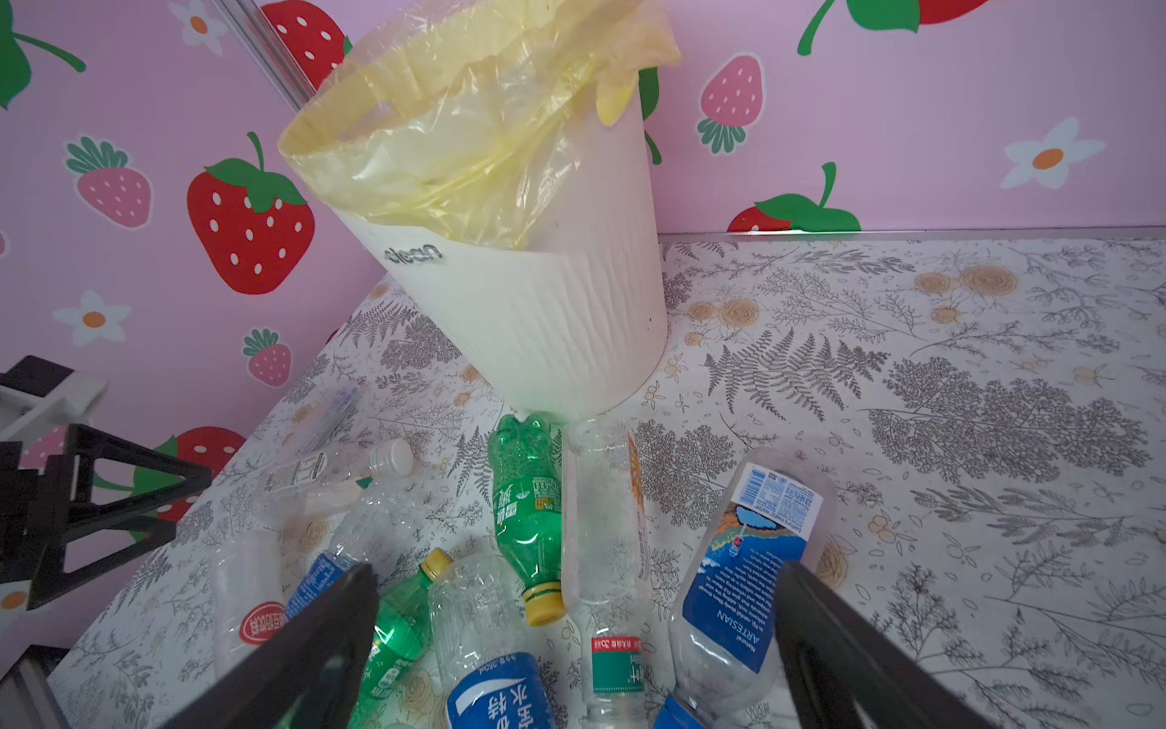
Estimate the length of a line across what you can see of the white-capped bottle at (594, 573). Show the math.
True size ≈ 6.1 cm
Edges: (562, 573), (649, 573)
Size in the image = 649 - 562 = 87 px
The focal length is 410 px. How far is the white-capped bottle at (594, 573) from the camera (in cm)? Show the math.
Distance = focal length * true size / size in the image = 410 * 6.1 / 87 = 28.7 cm
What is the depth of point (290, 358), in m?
0.70
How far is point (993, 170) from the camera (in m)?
0.40
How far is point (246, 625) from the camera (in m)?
0.35
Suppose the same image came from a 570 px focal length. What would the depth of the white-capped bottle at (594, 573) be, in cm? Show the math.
Distance = focal length * true size / size in the image = 570 * 6.1 / 87 = 40.0 cm
